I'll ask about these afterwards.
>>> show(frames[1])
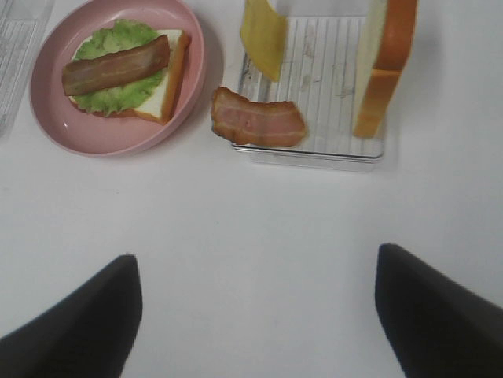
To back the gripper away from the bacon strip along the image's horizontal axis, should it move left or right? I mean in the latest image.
Right
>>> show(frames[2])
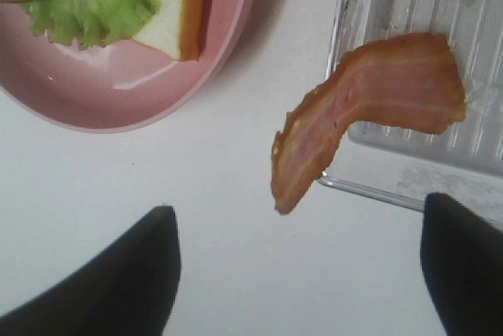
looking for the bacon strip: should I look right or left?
Right
